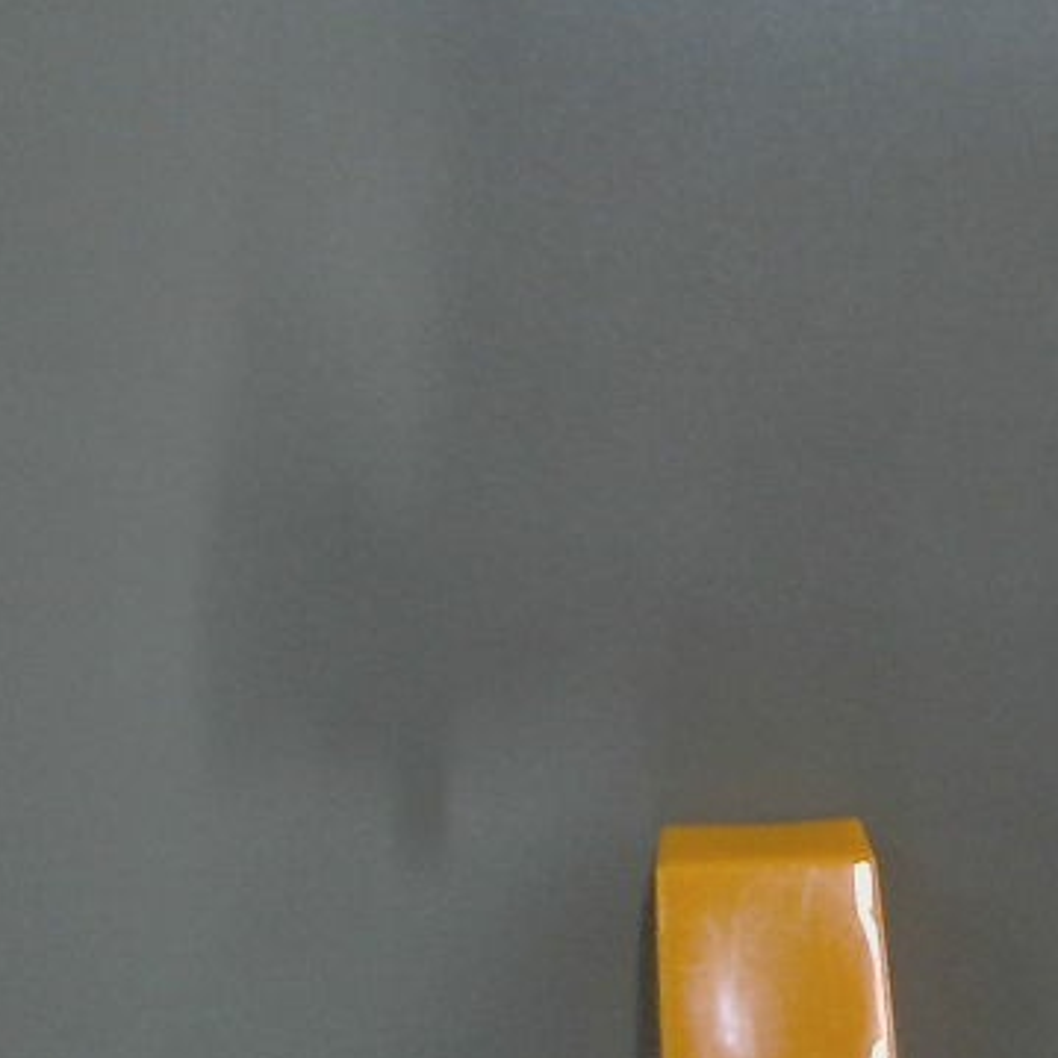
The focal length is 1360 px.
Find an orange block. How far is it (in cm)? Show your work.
Position in the image: (767, 912)
Edges: (658, 1006), (888, 993)
Size in pixels = √((888 − 658)² + (1006 − 993)²) = 230 px
Physical size ≈ 3.1 cm
Depth = focal length × physical size ÷ size in pixels = 1360 × 3.1 ÷ 230 = 18.3 cm
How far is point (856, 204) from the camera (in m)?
0.22
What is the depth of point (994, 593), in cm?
21.6
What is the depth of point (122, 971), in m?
0.22
